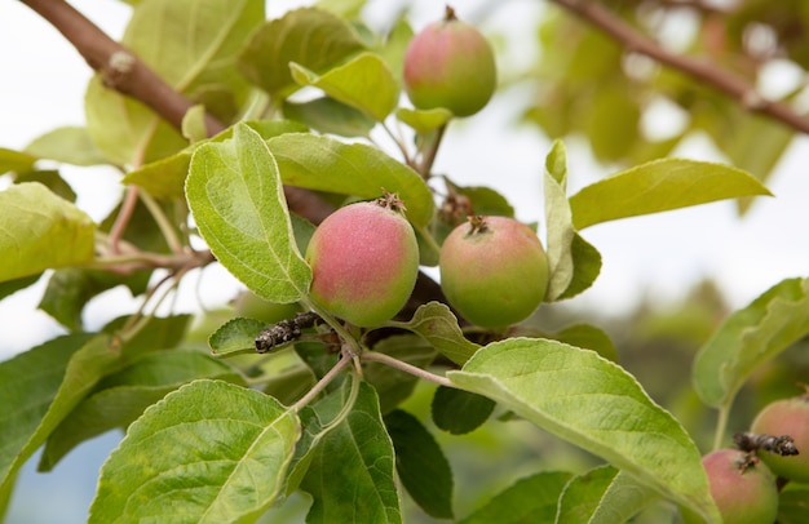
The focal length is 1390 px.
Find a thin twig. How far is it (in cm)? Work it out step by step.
Position in the image: (405, 367)
Opposite edges: (362, 352), (456, 386)
Size in pixels = √((456 − 362)² + (386 − 352)²) = 100 px
Real size ≈ 2.8 cm
Distance from the camera = focal length × real size ÷ size in pixels = 1390 × 2.8 ÷ 100 = 38.9 cm
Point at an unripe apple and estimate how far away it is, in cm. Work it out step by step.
Position in the image: (363, 261)
Opposite edges: (349, 322), (380, 198)
Size in pixels = √((380 − 349)² + (322 − 198)²) = 128 px
Real size ≈ 3.4 cm
Distance from the camera = focal length × real size ÷ size in pixels = 1390 × 3.4 ÷ 128 = 36.9 cm
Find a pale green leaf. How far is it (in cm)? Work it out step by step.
Position in the image: (661, 190)
Opposite edges: (570, 205), (754, 177)
Size in pixels = √((754 − 570)² + (205 − 177)²) = 186 px
Real size ≈ 5.6 cm
Distance from the camera = focal length × real size ÷ size in pixels = 1390 × 5.6 ÷ 186 = 41.8 cm
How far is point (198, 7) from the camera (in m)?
0.53
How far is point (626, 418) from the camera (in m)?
0.34
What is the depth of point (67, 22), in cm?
48.3
